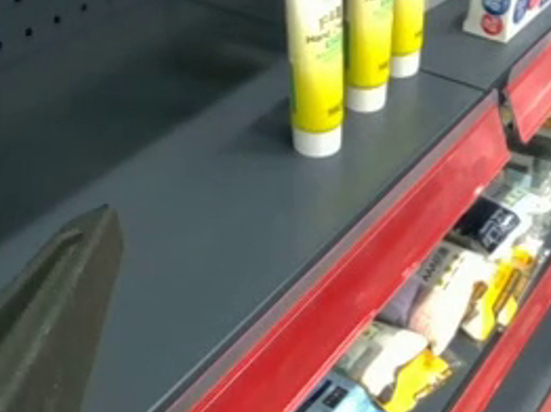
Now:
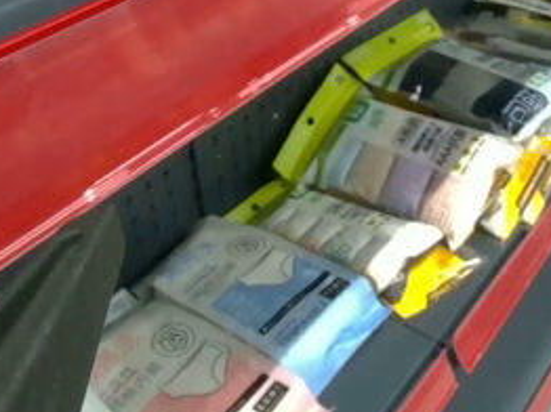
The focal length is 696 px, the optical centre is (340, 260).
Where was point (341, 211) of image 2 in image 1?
hidden
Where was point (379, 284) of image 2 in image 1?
[373, 391]
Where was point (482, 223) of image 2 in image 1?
[463, 327]
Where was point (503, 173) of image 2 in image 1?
[480, 285]
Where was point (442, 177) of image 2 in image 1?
[427, 291]
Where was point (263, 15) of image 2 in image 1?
[294, 367]
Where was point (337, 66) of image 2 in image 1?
hidden
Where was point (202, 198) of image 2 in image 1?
hidden
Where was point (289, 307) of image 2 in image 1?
out of view
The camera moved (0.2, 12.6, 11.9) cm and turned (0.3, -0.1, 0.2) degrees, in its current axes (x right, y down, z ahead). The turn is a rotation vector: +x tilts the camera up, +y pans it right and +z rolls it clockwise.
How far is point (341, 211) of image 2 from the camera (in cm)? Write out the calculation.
Match in image 1: hidden, so can't triangulate
Depth by eye ≈ 71.9 cm
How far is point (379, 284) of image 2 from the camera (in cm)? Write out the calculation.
Match in image 1: (373, 391)
Lens distortion: small
With the camera's turn undone = (373, 391) rotated by (-0.3, 0.1, -0.2) degrees = (375, 395)
Disparity in y = 395 - 284 = 111 px
Pixels from centre = 395 - 260 = 135 px
Depth = (focal length · move down - pixels from centre · move ahead) / disparity = (696 · 12.6 - 135 · 11.9) / 111 = (8769.6 - 1606.5) / 111 = 7163.1 / 111 = 64.5 cm
